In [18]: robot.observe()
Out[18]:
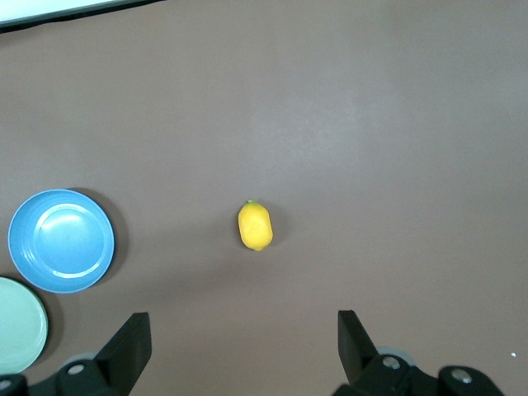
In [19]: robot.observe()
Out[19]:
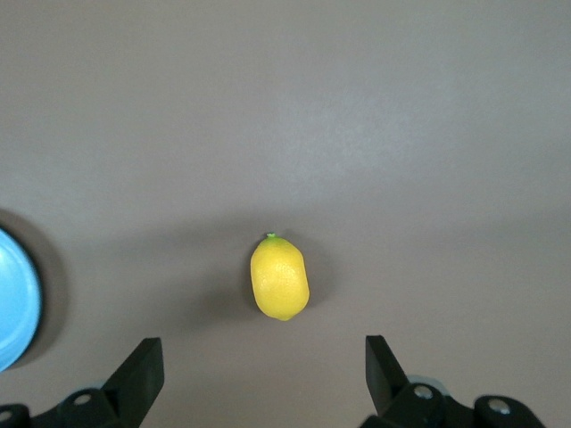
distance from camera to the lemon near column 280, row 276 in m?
about 0.340 meters
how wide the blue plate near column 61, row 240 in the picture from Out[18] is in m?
about 0.198 meters
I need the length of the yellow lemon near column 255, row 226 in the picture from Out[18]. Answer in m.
about 0.090 meters
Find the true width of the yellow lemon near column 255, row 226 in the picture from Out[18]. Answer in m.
about 0.059 meters
